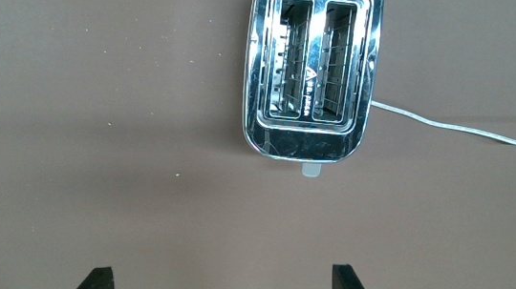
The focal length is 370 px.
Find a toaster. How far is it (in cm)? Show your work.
Pixel: (313, 93)
Edges: (246, 49), (377, 62)
Apparent span = √((377 - 246)² + (62 - 49)²) = 132 px
Actual span ≈ 15.3 cm
Depth = focal length × actual span / apparent span = 370 × 15.3 / 132 = 42.9 cm
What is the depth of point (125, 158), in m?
0.63
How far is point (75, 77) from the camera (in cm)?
60.5
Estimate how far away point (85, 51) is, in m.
0.60
